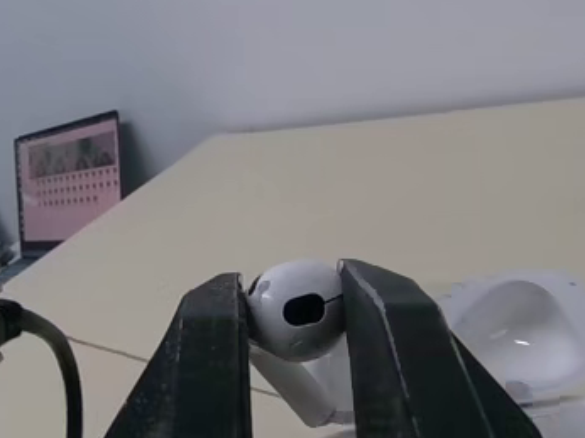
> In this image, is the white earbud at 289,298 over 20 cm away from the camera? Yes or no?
No.
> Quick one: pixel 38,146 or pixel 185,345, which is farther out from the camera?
Pixel 38,146.
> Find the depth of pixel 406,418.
Approximately 6.7 cm.
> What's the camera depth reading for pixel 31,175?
Approximately 101.4 cm.
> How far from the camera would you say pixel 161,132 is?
Approximately 94.3 cm.
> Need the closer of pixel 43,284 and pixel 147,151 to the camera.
Pixel 43,284.
